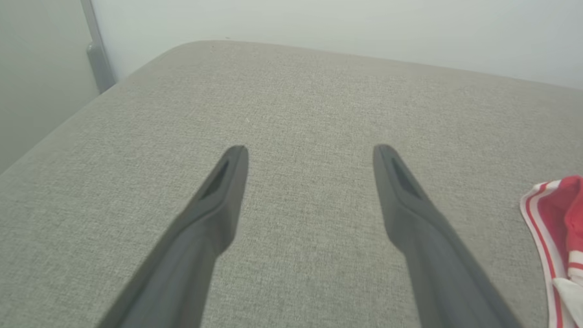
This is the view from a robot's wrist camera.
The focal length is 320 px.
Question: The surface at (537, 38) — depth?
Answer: Measured from the camera, the surface at (537, 38) is 56.0 centimetres away.

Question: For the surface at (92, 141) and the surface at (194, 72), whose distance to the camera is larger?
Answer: In terms of distance to the camera, between the surface at (92, 141) and the surface at (194, 72) the larger belongs to the surface at (194, 72).

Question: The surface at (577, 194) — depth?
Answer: From the look of it, the surface at (577, 194) is 20.9 centimetres from the camera.

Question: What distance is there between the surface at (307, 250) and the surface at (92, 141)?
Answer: The Euclidean distance from the surface at (307, 250) to the surface at (92, 141) measures 24.0 centimetres.

